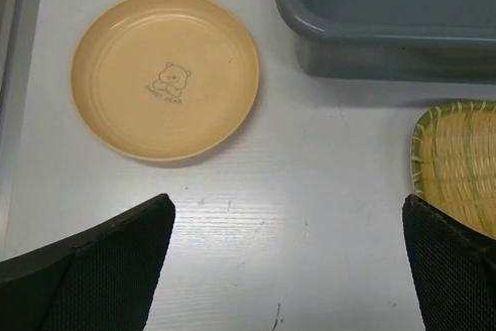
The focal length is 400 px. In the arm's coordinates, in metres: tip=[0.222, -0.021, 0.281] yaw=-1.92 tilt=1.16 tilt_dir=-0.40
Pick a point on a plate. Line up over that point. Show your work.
Plate: at (165, 65)
Spot straight below the gripper: (265, 241)
Error right in the image ≈ -0.116 m
Error up in the image ≈ 0.189 m
Image right, in the arm's axes = (cos(yaw), sin(yaw)) = (cos(-1.92), sin(-1.92)) = (-0.342, -0.940)
Image up, in the arm's axes = (-sin(yaw), cos(yaw)) = (0.940, -0.342)
Move = error right × image right + error up × image up = -0.116 × (-0.342, -0.940) + 0.189 × (0.940, -0.342) = (0.217, 0.044) m
Goal = tip + move = (0.222, -0.021) + (0.217, 0.044) = (0.439, 0.023) m
Length of the move = √(0.217² + 0.044²) = 0.221 m
Lined up before moving (within 0.02 m)? 0.221 ≥ 0.02, so no
